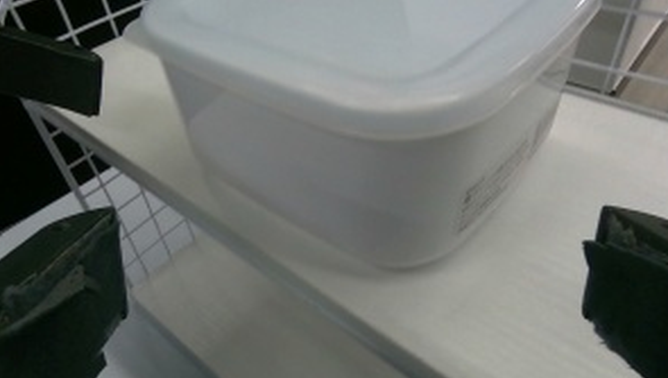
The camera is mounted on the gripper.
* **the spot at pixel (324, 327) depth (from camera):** 13.8 inches
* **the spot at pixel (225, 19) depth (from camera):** 6.1 inches
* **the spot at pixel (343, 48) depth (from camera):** 5.3 inches
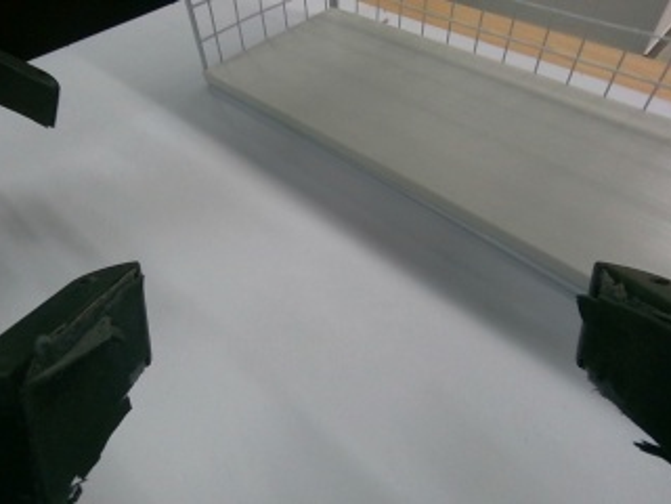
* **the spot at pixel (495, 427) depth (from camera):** 7.5 inches
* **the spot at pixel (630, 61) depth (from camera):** 14.7 inches
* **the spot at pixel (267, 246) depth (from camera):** 10.3 inches
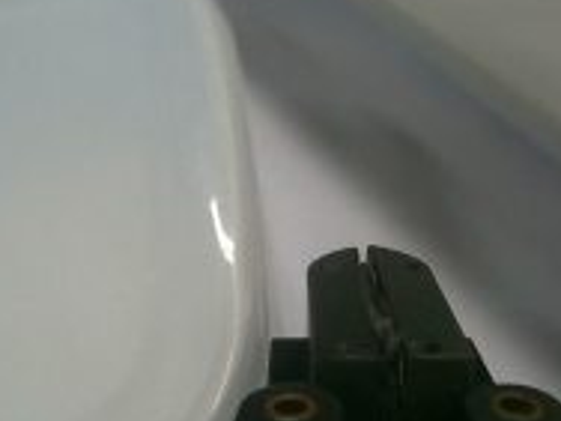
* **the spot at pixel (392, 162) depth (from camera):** 6.9 inches
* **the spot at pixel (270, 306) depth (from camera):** 6.1 inches
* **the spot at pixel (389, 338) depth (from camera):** 3.2 inches
